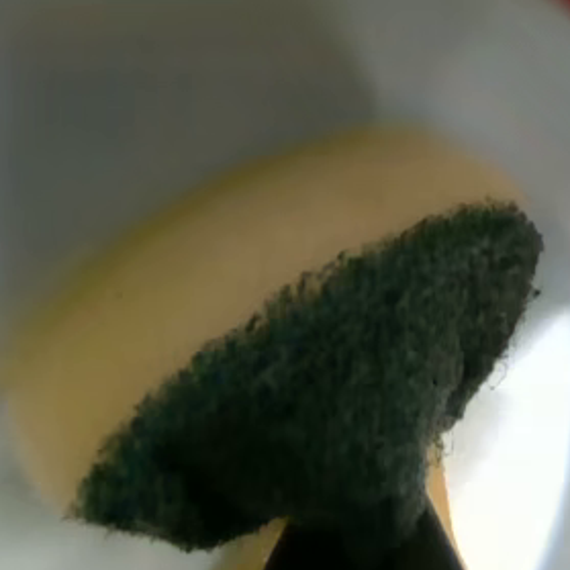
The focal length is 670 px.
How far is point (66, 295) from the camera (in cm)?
8.1
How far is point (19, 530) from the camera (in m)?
0.089
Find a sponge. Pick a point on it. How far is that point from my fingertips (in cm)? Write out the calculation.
Where the fingertips would meet: at (363, 497), depth ≈ 9.5 cm
Sponge: at (248, 372), depth ≈ 7.5 cm
Forward = object depth - fingertip depth = 7.5 - 9.5 = -2.0 cm
Right of the fingertips ≈ -1.3 cm
Down from the fingertips ≈ -2.1 cm
Distance = √(forward² + right² + down²) = √((-2.0)² + (-1.3)² + (-2.1)²) = 3.2 cm
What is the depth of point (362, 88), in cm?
9.1
